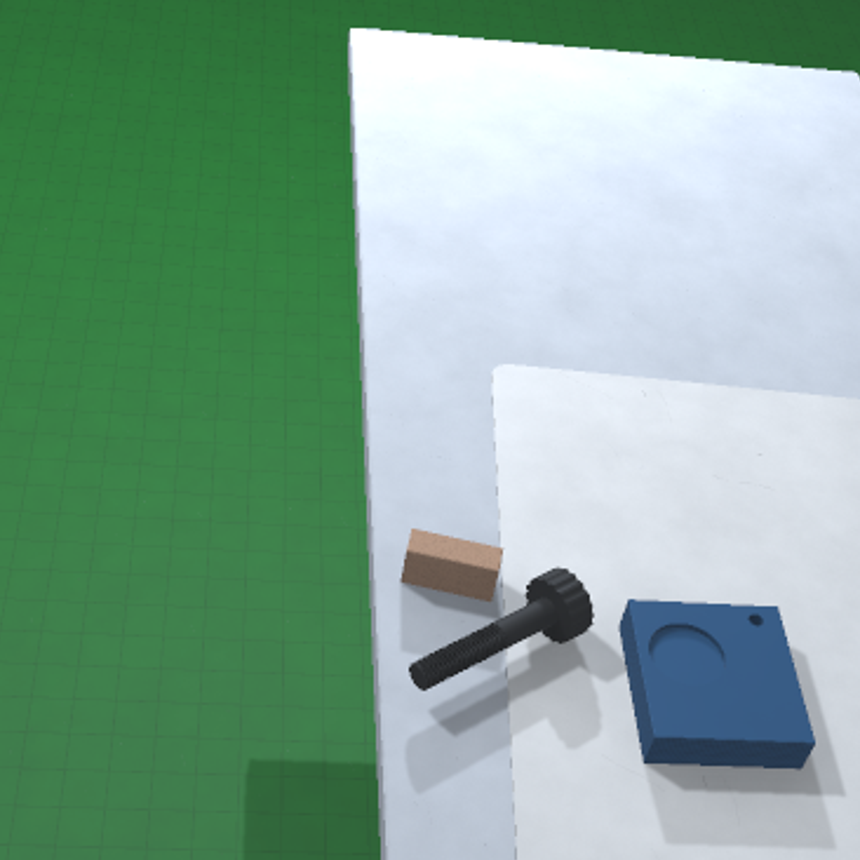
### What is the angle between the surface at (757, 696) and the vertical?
Approximately 90°

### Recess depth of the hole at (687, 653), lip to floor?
Approximately 0.5 centimeters

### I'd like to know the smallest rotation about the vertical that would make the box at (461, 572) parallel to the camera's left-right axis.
Approximately 10°

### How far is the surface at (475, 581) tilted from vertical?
Approximately 0°

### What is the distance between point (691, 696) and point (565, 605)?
Approximately 10.0 centimeters

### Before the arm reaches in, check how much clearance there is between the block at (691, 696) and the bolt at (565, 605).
Approximately 2.6 centimeters

